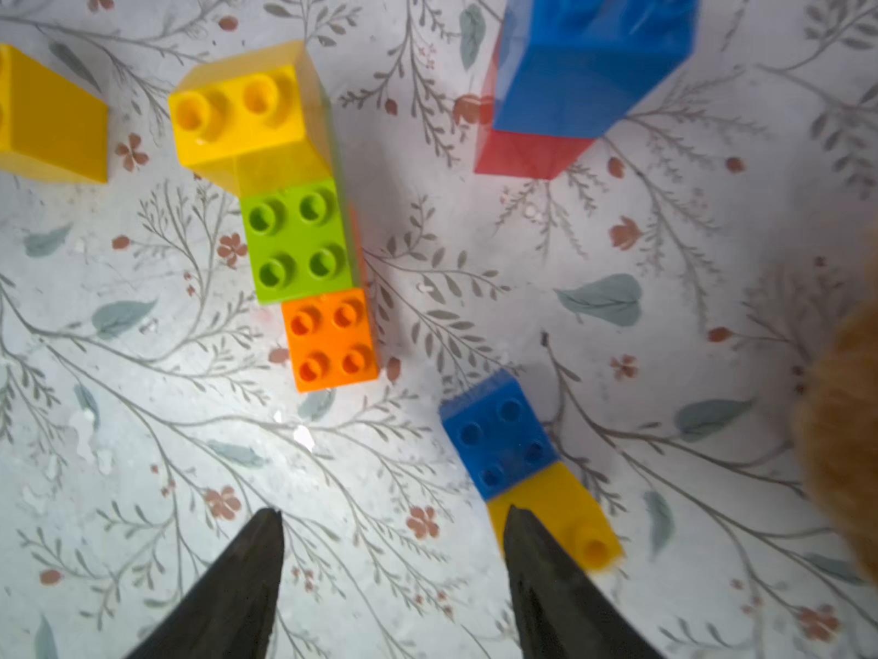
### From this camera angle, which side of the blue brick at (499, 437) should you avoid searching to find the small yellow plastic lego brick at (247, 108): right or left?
right

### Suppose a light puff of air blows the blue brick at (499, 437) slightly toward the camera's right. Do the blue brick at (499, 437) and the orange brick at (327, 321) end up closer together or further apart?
further apart

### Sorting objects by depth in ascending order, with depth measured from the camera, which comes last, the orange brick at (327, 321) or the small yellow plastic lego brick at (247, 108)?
the orange brick

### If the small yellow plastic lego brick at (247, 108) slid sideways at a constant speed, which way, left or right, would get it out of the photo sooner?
left

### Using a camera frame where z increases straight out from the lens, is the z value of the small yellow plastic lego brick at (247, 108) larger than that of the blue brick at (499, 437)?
no

